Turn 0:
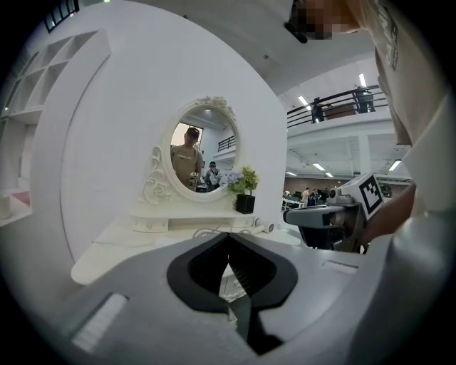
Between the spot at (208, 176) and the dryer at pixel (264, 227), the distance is four hundred ninety-six millimetres.
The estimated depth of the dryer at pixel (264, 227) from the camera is six hundred forty-three millimetres.
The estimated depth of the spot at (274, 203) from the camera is one thousand eighty-two millimetres.
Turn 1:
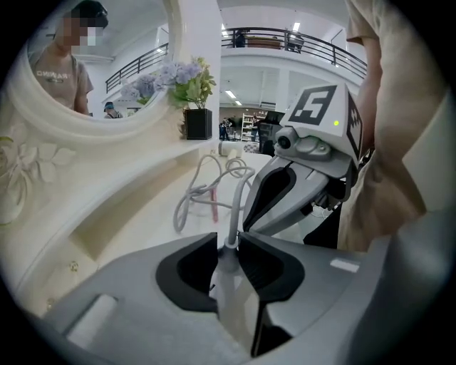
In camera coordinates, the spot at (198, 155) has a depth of three hundred eighty-two millimetres.
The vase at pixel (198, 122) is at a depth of three hundred eighty-eight millimetres.
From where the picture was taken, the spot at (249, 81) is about three thousand fifty-eight millimetres away.
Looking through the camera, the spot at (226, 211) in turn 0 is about seven hundred nine millimetres away.
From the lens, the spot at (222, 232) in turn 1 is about one hundred sixty-six millimetres away.
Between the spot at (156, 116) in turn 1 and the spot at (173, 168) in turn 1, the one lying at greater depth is the spot at (173, 168) in turn 1.
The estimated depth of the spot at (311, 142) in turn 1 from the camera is ninety-five millimetres.
